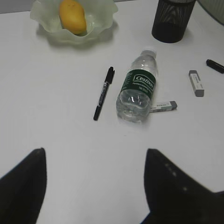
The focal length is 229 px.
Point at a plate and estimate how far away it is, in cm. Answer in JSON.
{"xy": [99, 19], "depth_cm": 61.7}
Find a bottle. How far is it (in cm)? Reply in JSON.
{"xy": [138, 89], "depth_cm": 39.1}
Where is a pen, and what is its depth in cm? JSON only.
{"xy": [103, 92], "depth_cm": 45.1}
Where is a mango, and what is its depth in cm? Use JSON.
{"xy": [72, 16], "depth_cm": 55.2}
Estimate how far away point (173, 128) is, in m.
0.41
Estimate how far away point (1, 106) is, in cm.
44.3
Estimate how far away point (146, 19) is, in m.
0.63
